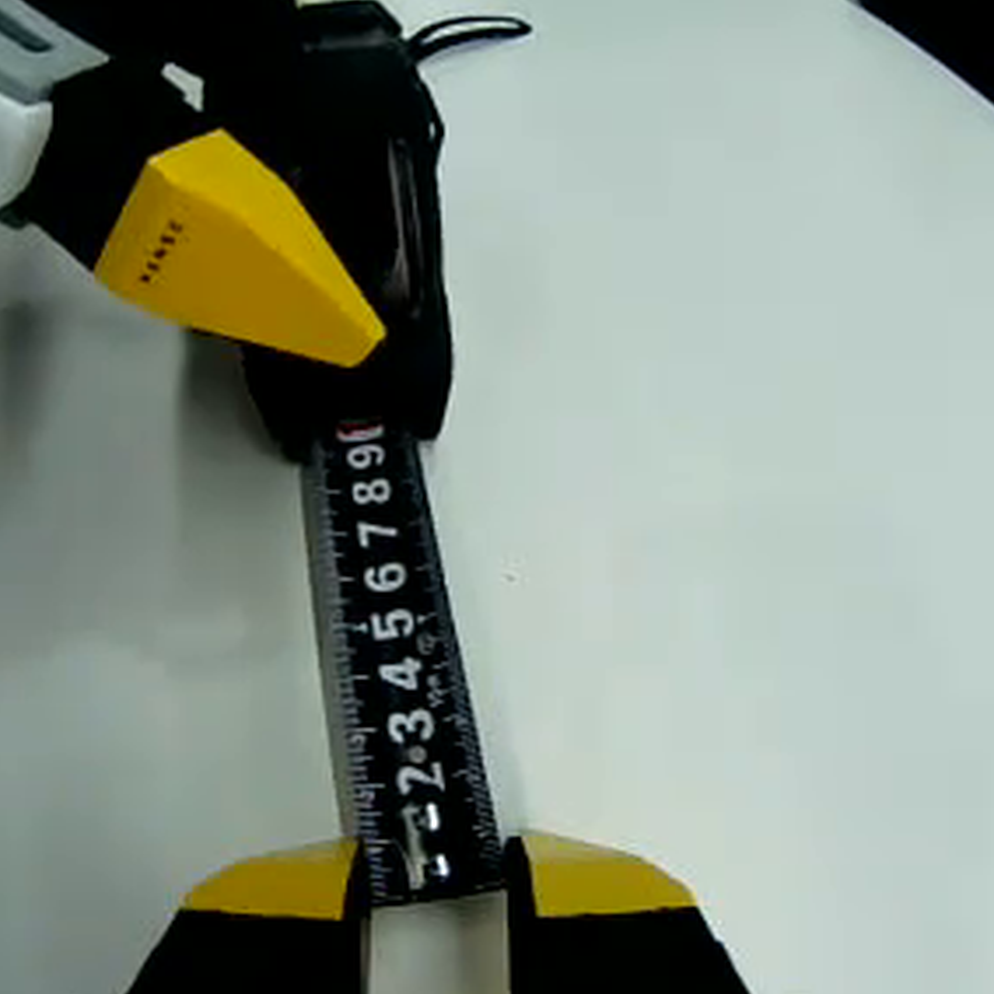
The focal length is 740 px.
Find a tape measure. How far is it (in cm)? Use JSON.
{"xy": [414, 785], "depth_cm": 11.7}
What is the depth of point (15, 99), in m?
0.091
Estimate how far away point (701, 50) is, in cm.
28.8
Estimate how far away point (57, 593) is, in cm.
15.8
